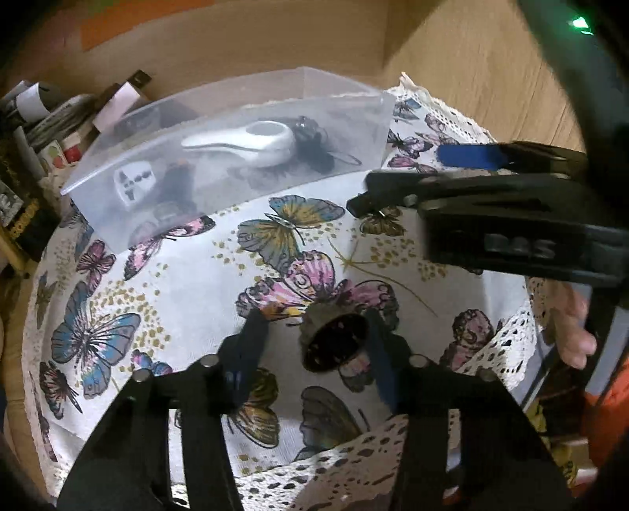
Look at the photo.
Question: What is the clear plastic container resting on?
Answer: A cloth on the table

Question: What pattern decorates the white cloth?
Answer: It is printed with colourful butterflies.

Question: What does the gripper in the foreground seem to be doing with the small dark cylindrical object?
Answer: Grasping or releasing it

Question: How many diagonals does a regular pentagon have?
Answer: Five

Question: At what distance from the camera does the spot at pixel (243, 143) appear? No need to be exact.
Answer: It's about 6 in away.

Question: How far is the spot at pixel (243, 143) from the spot at pixel (131, 182)? No need to be exact.
Answer: It comes to 3 in.

